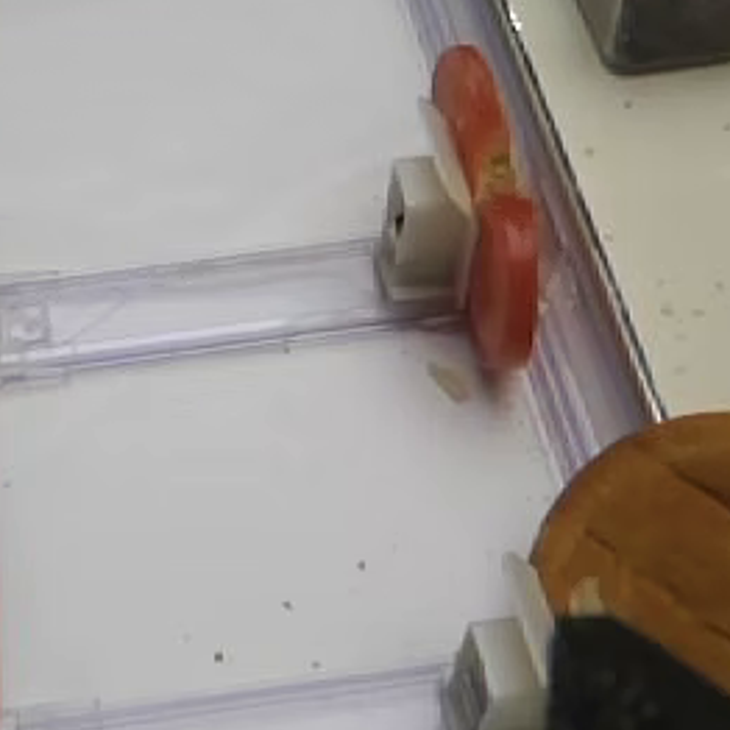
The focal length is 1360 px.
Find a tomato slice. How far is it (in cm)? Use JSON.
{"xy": [508, 254], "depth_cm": 34.5}
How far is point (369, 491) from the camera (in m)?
0.372
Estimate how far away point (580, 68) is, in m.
0.454
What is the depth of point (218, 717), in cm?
33.9
